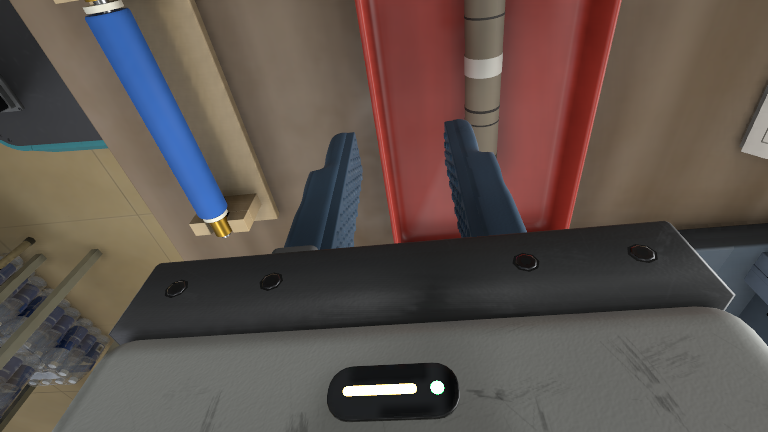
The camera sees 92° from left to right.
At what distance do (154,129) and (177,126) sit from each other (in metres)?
0.010

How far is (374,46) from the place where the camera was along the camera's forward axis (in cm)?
18.8

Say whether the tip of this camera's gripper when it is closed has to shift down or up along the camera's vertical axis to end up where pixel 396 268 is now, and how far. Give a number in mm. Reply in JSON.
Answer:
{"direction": "down", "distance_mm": 40}

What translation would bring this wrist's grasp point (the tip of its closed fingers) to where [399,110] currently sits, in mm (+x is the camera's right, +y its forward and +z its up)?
(1, 51, 31)

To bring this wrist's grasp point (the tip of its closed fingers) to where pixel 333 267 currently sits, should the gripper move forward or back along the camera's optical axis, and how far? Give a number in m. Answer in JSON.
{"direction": "back", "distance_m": 0.085}

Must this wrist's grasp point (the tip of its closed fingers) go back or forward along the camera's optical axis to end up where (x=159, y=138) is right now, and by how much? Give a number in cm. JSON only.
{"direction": "forward", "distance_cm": 2.8}

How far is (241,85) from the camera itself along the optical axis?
210 millimetres

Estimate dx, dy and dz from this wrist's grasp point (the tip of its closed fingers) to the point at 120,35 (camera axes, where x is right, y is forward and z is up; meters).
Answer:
(-0.121, -0.001, 0.048)

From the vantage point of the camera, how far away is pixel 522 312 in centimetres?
6.3

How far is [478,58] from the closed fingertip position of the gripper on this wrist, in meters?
0.060

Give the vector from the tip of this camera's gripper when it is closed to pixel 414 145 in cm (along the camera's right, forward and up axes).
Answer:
(1.1, 6.5, 1.3)

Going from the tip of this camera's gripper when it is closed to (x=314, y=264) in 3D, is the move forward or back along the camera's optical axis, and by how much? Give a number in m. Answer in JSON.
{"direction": "back", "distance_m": 0.083}

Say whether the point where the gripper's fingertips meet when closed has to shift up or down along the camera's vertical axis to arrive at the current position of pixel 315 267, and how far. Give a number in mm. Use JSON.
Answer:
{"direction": "down", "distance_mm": 41}

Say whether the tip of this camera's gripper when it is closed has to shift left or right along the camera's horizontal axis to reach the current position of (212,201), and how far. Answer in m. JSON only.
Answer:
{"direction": "left", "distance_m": 0.108}

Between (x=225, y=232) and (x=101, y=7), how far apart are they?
127mm

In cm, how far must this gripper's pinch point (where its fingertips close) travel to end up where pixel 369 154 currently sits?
7.7

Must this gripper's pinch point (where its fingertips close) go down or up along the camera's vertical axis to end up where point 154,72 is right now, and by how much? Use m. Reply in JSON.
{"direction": "up", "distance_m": 0.038}

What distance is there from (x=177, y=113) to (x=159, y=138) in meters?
0.016

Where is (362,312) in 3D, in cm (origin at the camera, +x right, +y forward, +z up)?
(-0.4, 6.6, -1.7)

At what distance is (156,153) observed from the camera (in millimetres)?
240
